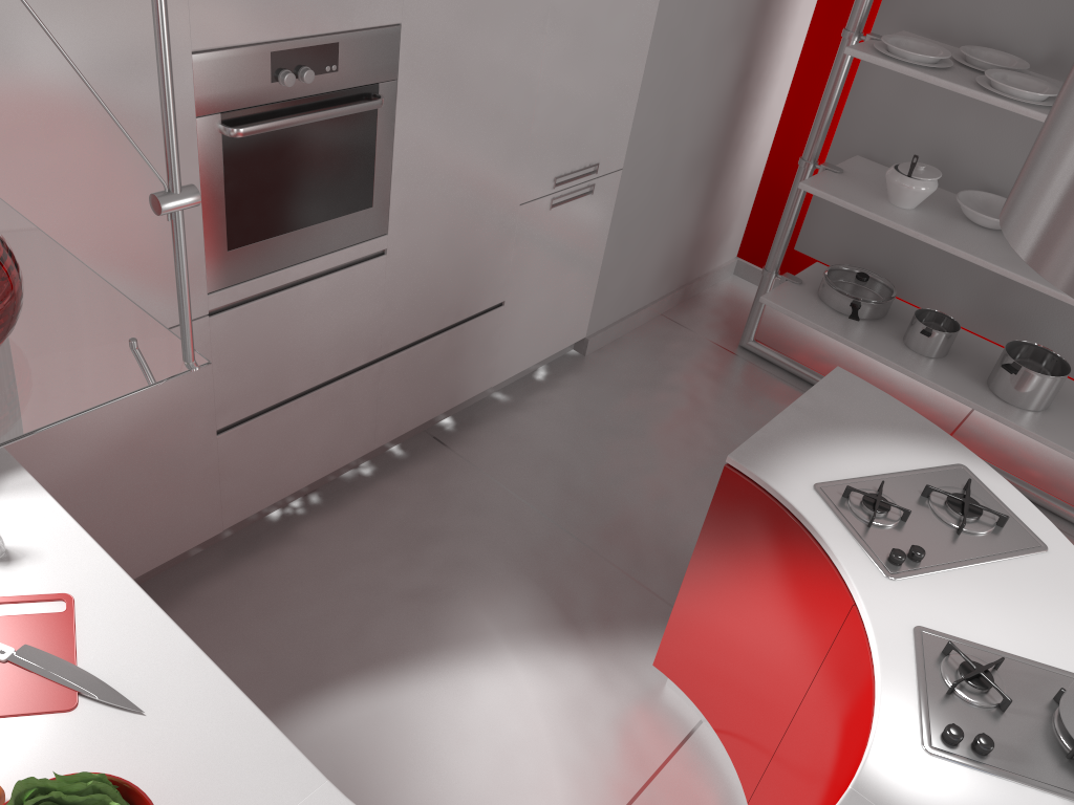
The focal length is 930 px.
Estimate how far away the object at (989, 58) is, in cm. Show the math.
Edge pixels: (959, 54), (1029, 67)
Real size: about 25.2 cm
Apparent size = sqrt((1029 - 959)^2 + (67 - 54)^2) = 71 px
Distance = focal length * real size / apparent size = 930 * 25.2 / 71 = 330.1 cm
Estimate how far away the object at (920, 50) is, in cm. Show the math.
Edge pixels: (880, 39), (949, 59)
Real size: about 25.3 cm
Apparent size = sqrt((949 - 880)^2 + (59 - 39)^2) = 72 px
Distance = focal length * real size / apparent size = 930 * 25.3 / 72 = 326.8 cm
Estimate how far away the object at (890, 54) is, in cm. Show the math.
Edge pixels: (873, 45), (953, 64)
Real size: about 28.9 cm
Apparent size = sqrt((953 - 873)^2 + (64 - 45)^2) = 82 px
Distance = focal length * real size / apparent size = 930 * 28.9 / 82 = 327.8 cm
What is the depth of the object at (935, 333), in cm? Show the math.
Edge pixels: (909, 324), (953, 343)
Real size: about 19.1 cm
Apparent size = sqrt((953 - 909)^2 + (343 - 324)^2) = 48 px
Distance = focal length * real size / apparent size = 930 * 19.1 / 48 = 370.1 cm
